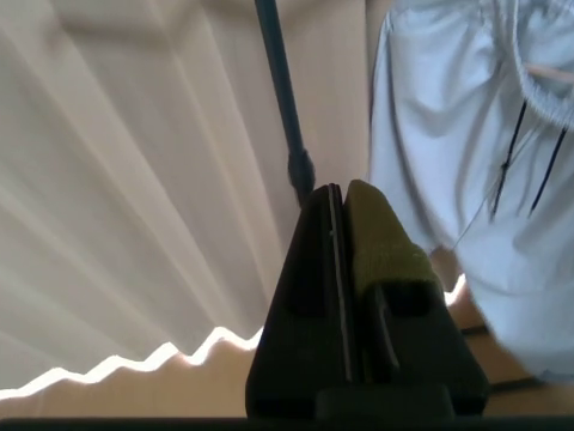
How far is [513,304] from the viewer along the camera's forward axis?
649 mm

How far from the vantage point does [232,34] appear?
1.679 feet

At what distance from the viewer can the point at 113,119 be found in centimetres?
57.6

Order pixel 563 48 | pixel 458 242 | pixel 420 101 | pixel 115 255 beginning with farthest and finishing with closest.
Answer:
pixel 115 255 → pixel 458 242 → pixel 420 101 → pixel 563 48

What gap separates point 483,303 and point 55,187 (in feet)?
2.496

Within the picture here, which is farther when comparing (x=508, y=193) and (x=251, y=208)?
(x=251, y=208)

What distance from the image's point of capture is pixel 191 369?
4.027 feet

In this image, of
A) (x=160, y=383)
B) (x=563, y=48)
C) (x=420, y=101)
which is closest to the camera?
(x=563, y=48)

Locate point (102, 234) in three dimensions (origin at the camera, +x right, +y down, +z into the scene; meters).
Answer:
(-0.347, 0.035, 0.760)

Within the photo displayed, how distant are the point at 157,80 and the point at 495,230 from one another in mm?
550

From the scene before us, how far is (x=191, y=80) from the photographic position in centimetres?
54.8

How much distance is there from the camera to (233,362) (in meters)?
1.219

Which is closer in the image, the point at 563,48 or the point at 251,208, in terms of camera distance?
the point at 563,48

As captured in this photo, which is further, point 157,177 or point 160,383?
point 160,383

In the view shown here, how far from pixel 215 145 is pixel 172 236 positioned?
24.6 cm

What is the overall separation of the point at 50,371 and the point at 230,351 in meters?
0.523

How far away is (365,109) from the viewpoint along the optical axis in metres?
0.617

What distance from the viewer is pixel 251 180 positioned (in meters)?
0.700

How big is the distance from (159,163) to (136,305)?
489 millimetres

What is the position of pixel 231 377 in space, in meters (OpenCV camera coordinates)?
(-0.165, 0.488, 1.188)

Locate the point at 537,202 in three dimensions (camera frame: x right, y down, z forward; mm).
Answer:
(347, -18, 513)

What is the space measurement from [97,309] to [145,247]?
0.282m

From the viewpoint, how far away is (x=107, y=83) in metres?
0.539
